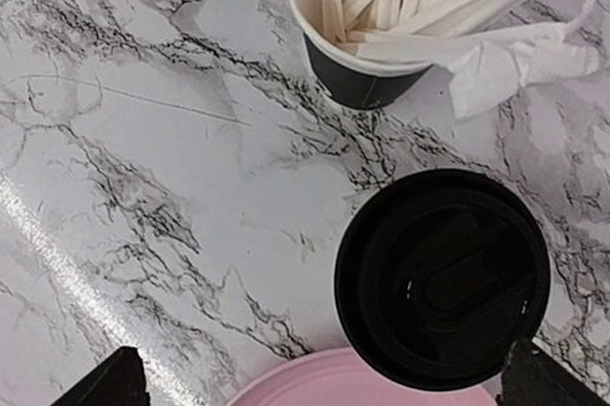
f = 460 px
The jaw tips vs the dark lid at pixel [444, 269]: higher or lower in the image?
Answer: Lower.
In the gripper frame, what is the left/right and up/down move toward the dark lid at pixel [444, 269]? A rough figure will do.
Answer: Right 0.05 m, down 0.03 m.
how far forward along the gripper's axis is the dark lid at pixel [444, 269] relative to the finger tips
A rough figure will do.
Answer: 0.06 m.
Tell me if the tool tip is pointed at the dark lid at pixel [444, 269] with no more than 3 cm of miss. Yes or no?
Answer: No.
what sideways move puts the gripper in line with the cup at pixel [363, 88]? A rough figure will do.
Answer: Right 0.02 m.
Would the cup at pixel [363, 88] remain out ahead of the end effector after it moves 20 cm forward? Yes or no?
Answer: No.
